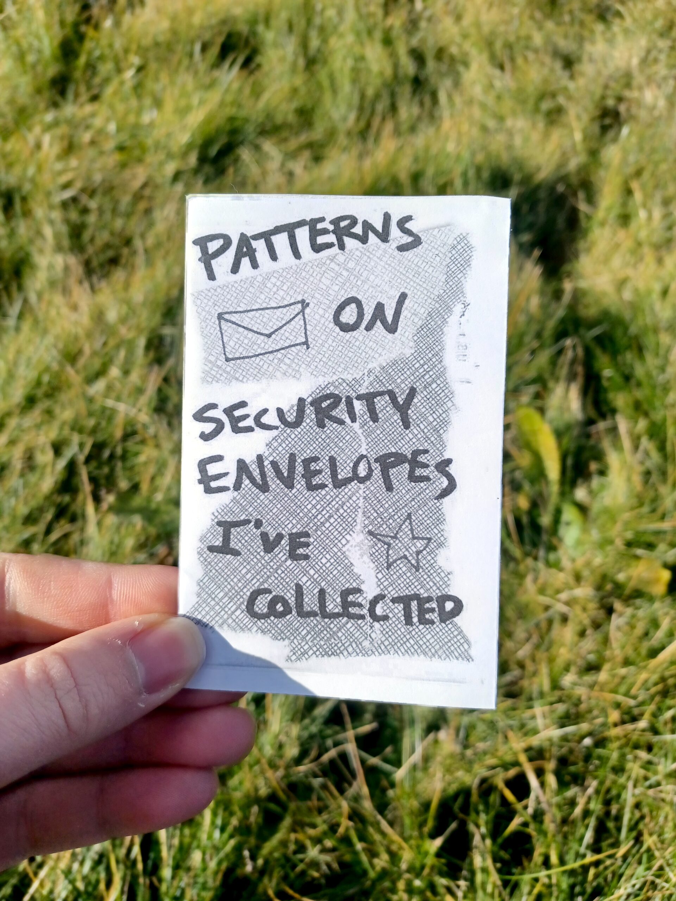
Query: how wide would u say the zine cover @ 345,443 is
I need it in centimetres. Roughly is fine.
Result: 7 centimetres
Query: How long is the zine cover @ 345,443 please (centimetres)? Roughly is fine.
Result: 10 centimetres
